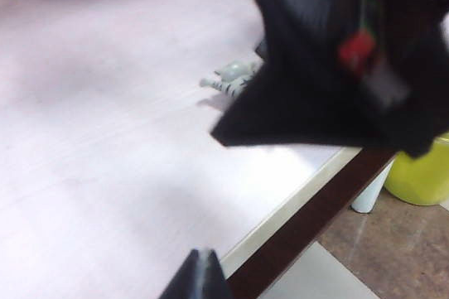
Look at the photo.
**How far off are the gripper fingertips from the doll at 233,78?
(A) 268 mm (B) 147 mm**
B

